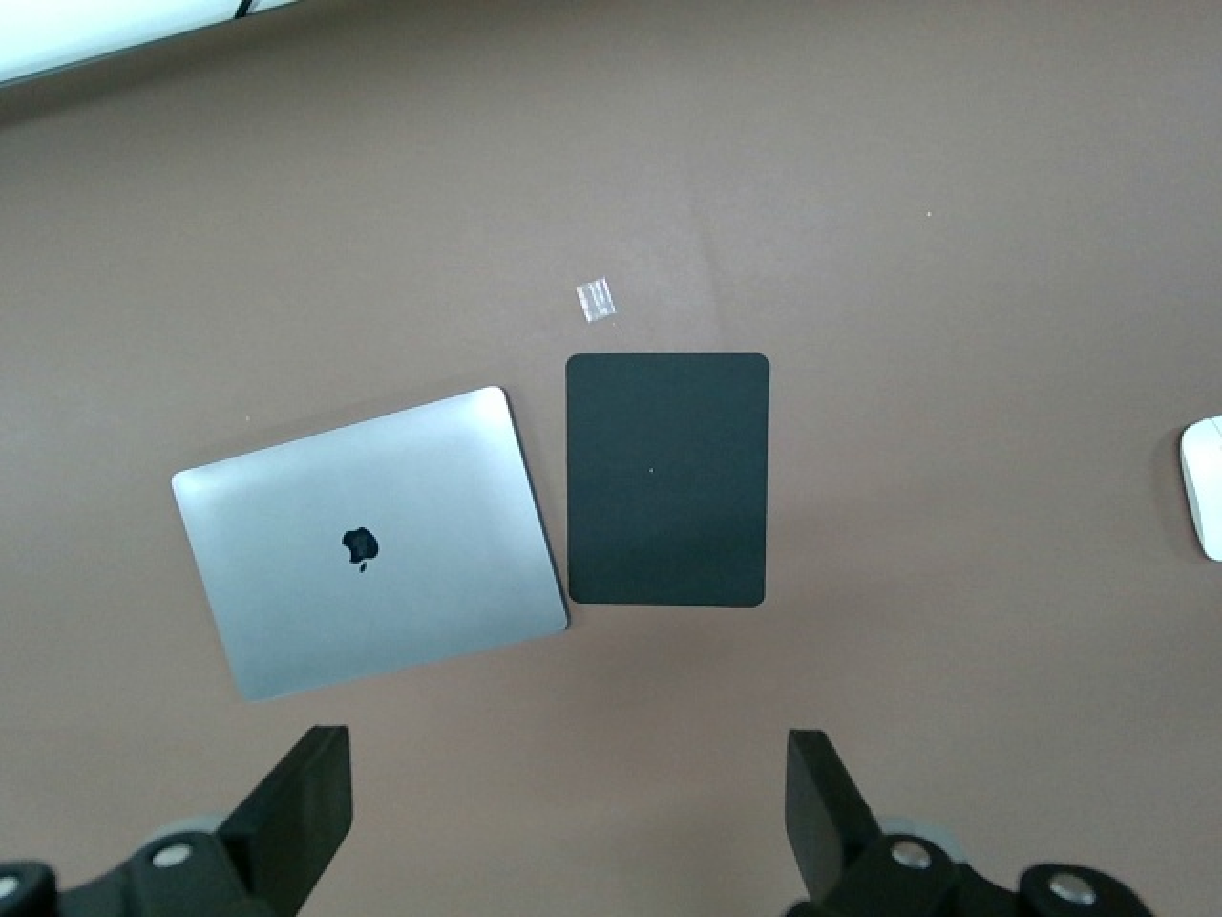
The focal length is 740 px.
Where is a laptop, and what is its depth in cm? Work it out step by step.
Position in the image: (375, 545)
Edges: (206, 596), (536, 505)
Size in the image = √((536 − 206)² + (596 − 505)²) = 342 px
Actual size ≈ 29.6 cm
Distance = focal length × actual size ÷ size in the image = 740 × 29.6 ÷ 342 = 64.0 cm
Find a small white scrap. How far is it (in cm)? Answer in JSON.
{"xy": [596, 295], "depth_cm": 58.7}
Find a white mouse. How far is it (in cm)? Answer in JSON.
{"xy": [1194, 449], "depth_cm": 56.3}
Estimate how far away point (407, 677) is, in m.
0.639
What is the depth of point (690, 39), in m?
0.551
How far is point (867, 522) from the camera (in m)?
0.595
